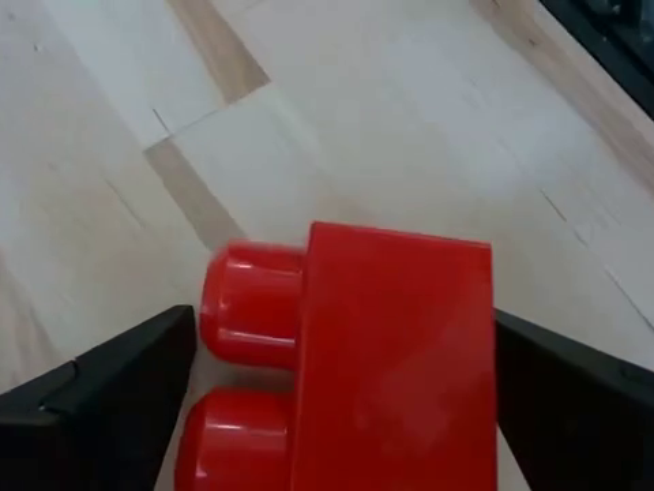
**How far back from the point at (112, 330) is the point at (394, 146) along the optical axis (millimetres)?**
27 millimetres.

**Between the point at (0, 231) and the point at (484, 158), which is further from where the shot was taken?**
The point at (484, 158).

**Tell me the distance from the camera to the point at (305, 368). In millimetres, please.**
81 millimetres.

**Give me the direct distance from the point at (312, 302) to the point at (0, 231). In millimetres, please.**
80 millimetres.

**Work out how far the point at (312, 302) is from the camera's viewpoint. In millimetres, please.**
85 millimetres.

